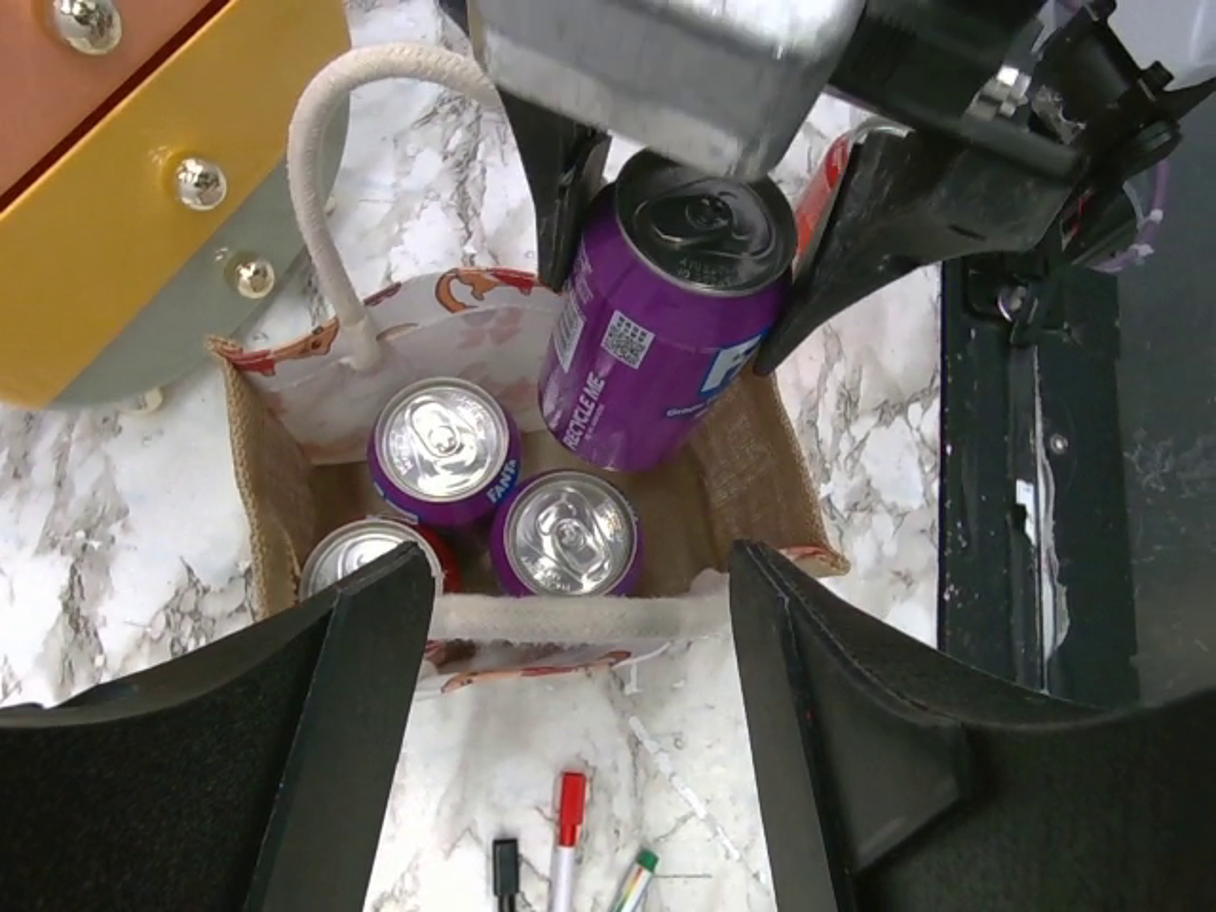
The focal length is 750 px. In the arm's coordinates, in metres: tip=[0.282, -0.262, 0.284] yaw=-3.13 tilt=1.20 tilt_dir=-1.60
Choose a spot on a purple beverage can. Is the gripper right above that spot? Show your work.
Purple beverage can: at (677, 285)
Where the gripper would land: (558, 615)
Offset right in the picture ~ 0.026 m
Offset up in the picture ~ 0.078 m
Picture right, in the arm's axes = (cos(yaw), sin(yaw)) = (cos(-3.13), sin(-3.13)) = (-1.000, -0.012)
Picture up, in the arm's axes = (-sin(yaw), cos(yaw)) = (0.012, -1.000)
Move = offset right * picture right + offset up * picture up = 0.026 * (-1.000, -0.012) + 0.078 * (0.012, -1.000) = (-0.025, -0.078) m
New position = tip + move = (0.282, -0.262) + (-0.025, -0.078) = (0.257, -0.340) m
Distance to move = sqrt((-0.025)**2 + (-0.078)**2) = 0.082 m
Lined up (within 0.02 m)? 0.082 >= 0.02, so no
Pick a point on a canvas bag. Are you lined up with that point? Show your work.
Canvas bag: at (306, 398)
Where the gripper would land: (558, 615)
Offset right in the picture ~ -0.104 m
Offset up in the picture ~ 0.095 m
Picture right, in the arm's axes = (cos(yaw), sin(yaw)) = (cos(-3.13), sin(-3.13)) = (-1.000, -0.012)
Picture up, in the arm's axes = (-sin(yaw), cos(yaw)) = (0.012, -1.000)
Move = offset right * picture right + offset up * picture up = -0.104 * (-1.000, -0.012) + 0.095 * (0.012, -1.000) = (0.105, -0.094) m
New position = tip + move = (0.282, -0.262) + (0.105, -0.094) = (0.387, -0.356) m
Distance to move = sqrt(0.105**2 + (-0.094)**2) = 0.141 m
Lined up (within 0.02 m)? 0.141 >= 0.02, so no
